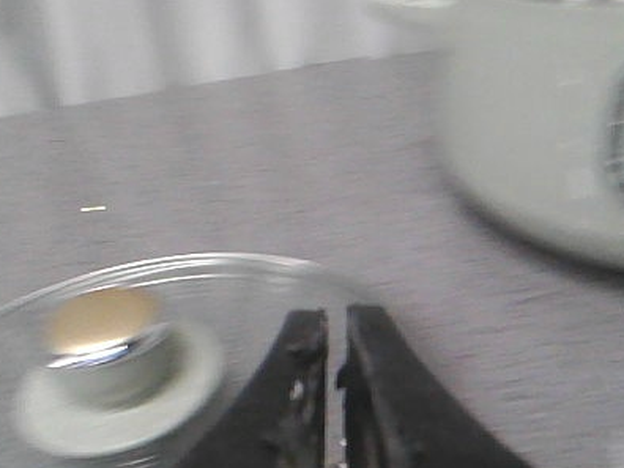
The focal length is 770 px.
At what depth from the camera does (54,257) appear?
45.2 cm

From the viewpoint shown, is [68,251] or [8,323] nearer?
[8,323]

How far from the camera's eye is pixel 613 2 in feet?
0.940

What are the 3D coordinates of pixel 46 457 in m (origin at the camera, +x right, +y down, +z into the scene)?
(-0.103, 0.087, 0.315)

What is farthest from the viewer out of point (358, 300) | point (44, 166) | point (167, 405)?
point (44, 166)

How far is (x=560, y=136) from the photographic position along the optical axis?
1.068 feet

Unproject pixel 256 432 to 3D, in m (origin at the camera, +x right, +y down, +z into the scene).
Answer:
(-0.005, 0.020, 0.079)

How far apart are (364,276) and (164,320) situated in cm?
13.6

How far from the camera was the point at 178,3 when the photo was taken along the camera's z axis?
655 millimetres

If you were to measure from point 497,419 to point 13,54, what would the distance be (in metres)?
0.531

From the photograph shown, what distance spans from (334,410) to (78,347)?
7.06 inches

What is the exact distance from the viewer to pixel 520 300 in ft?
1.175

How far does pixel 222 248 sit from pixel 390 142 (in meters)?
0.155

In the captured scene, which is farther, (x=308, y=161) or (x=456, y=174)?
(x=308, y=161)

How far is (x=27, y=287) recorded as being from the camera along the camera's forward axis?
1.401ft

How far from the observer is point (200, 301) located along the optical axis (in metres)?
0.394

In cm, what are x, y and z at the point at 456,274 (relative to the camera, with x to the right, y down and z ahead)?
(7.1, 2.0, 38.3)

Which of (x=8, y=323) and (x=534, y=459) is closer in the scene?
(x=534, y=459)

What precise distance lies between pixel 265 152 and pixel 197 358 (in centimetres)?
26.7

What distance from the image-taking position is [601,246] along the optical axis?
0.338m

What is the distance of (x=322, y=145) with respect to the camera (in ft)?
1.777

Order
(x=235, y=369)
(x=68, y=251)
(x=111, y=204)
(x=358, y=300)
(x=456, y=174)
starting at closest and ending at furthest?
(x=235, y=369), (x=358, y=300), (x=456, y=174), (x=68, y=251), (x=111, y=204)

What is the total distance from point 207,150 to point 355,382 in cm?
47.8
